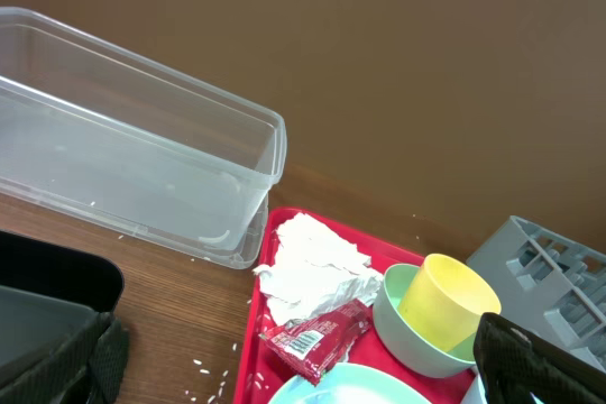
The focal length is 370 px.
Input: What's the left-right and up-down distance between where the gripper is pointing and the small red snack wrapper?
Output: right by 0.9 cm, then down by 15.1 cm
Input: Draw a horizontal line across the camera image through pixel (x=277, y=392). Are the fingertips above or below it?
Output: above
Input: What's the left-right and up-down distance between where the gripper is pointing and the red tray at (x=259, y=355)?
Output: left by 3.2 cm, then down by 15.9 cm
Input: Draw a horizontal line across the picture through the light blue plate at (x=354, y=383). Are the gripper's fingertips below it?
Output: no
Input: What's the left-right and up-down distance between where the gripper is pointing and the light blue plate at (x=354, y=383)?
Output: right by 4.3 cm, then down by 18.3 cm
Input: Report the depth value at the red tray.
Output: about 28.3 cm
